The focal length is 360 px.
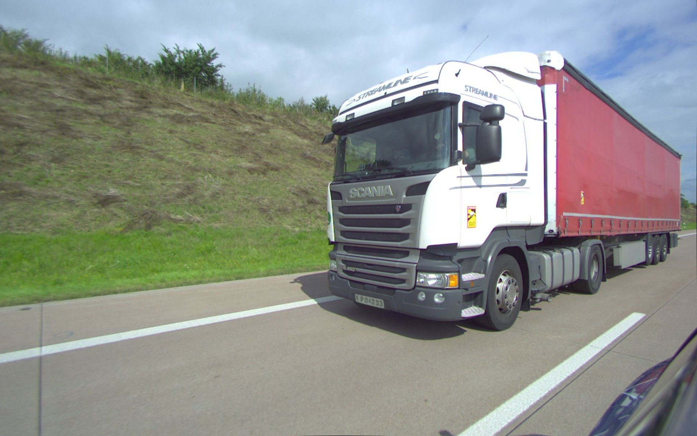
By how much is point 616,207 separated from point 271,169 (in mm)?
15001

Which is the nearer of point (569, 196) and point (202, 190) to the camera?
point (569, 196)

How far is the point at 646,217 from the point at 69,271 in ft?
50.1

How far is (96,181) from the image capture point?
41.7 ft

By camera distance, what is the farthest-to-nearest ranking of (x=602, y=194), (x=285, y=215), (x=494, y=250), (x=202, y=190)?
(x=285, y=215), (x=202, y=190), (x=602, y=194), (x=494, y=250)

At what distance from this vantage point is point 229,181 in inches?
647

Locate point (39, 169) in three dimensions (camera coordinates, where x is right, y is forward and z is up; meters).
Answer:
(-10.20, 12.08, 1.44)

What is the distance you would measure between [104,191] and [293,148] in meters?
12.0

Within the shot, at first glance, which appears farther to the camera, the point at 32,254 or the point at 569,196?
the point at 32,254

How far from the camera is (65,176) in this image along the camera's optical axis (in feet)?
40.3

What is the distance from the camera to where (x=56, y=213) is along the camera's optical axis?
35.3ft

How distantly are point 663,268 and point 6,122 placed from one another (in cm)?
2252

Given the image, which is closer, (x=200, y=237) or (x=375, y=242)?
(x=375, y=242)

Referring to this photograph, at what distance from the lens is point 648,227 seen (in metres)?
10.0

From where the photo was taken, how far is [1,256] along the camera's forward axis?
8.86m

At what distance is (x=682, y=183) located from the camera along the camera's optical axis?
46.3ft

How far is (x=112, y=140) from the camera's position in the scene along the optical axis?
15.4m

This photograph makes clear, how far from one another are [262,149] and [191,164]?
5.37m

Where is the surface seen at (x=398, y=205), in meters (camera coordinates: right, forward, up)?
(0.75, 5.00, 0.11)

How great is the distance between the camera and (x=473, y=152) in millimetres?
4304

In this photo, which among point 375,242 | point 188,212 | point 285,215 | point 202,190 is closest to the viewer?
point 375,242

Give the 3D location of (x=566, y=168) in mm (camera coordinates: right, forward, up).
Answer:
(3676, 5946, 722)

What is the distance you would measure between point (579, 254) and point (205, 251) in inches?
403
